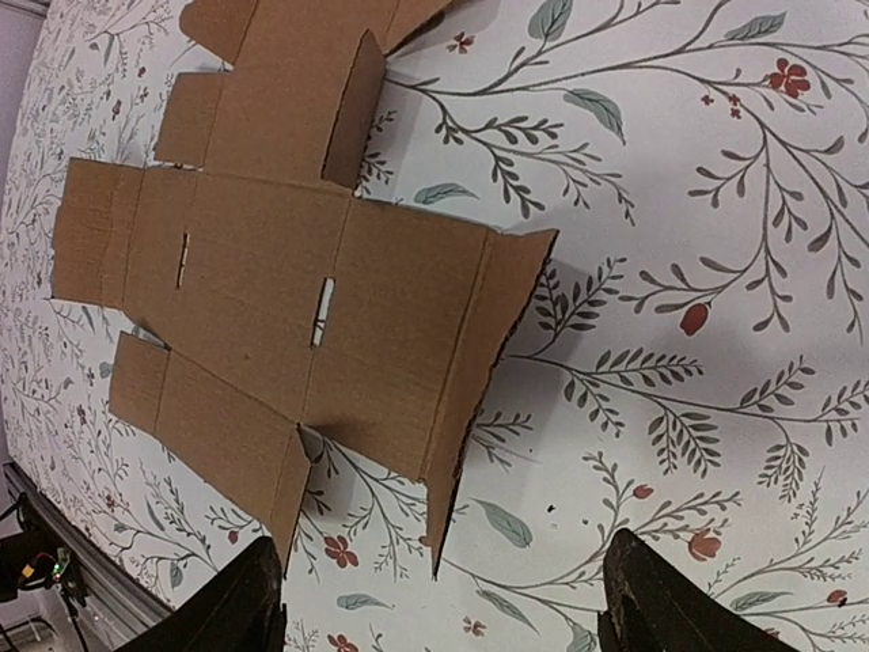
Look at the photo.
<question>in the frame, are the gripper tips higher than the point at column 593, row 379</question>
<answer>No.</answer>
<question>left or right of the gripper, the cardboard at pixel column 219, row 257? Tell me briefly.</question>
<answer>Going by the photo, left.</answer>
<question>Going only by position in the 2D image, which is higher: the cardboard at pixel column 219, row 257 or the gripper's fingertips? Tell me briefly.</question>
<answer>The cardboard at pixel column 219, row 257 is higher in the 2D image.</answer>
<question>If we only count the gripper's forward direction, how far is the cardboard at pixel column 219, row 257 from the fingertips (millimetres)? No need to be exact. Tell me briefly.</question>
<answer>About 148 mm, forward only.</answer>
